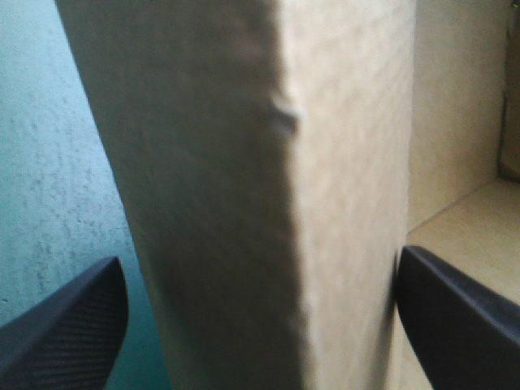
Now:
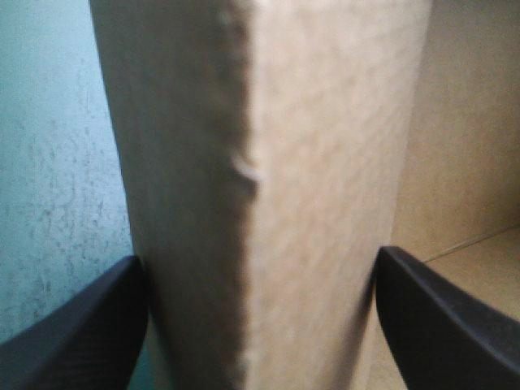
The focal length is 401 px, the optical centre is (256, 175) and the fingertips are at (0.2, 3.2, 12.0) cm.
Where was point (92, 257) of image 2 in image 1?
[87, 220]
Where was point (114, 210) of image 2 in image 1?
[102, 175]
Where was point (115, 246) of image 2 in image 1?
[108, 208]
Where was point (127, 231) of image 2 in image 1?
[117, 193]
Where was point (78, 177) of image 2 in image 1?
[63, 146]
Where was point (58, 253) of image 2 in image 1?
[53, 218]
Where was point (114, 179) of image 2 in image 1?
[99, 145]
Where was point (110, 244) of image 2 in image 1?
[103, 206]
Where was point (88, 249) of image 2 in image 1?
[82, 213]
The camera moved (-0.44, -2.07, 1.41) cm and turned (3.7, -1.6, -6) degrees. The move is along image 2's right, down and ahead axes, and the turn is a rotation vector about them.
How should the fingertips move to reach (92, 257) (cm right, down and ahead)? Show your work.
Same point in image 1: (87, 220)
Lens distortion: small
Without the rotation = (87, 220) rotated by (-3.7, 1.6, 6) degrees = (94, 228)
Disparity in y = 228 - 257 = -29 px
Pixels from centre = 228 - 175 = 53 px
Depth = (focal length × move down - pixels from centre × move ahead) / disparity = (401 × (-2.07) - 53 × 1.41) / (-29) = (-830.07 - 74.73) / (-29) = -904.8 / (-29) = 31.2 cm
Right of the camera = (x - centre x) × depth / focal length = (92 - 256) × 31.2 / 401 = -12.8 cm
Down from the camera = (y - centre y) × depth / focal length = (257 - 175) × 31.2 / 401 = 6.4 cm
Offset = (right, down, depth) - fingertips = (-12.8, 6.4, 31.2) - (0.2, 3.2, 12.0) = (-13.0, 3.2, 19.2) cm
Between the fingers? no
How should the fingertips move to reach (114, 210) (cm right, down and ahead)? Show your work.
Same point in image 1: (102, 175)
Lens distortion: small
Without the rotation = (102, 175) rotated by (-3.7, 1.6, 6) degrees = (114, 185)
Disparity in y = 185 - 210 = -25 px
Pixels from centre = 185 - 175 = 10 px
Depth = (focal length × move down - pixels from centre × move ahead) / disparity = (401 × (-2.07) - 10 × 1.41) / (-25) = (-830.07 - 14.1) / (-25) = -844.17 / (-25) = 33.8 cm
Right of the camera = (x - centre x) × depth / focal length = (114 - 256) × 33.8 / 401 = -12.0 cm
Down from the camera = (y - centre y) × depth / focal length = (210 - 175) × 33.8 / 401 = 3.0 cm
Offset = (right, down, depth) - fingertips = (-12.0, 3.0, 33.8) - (0.2, 3.2, 12.0) = (-12.2, -0.2, 21.8) cm
Between the fingers? no
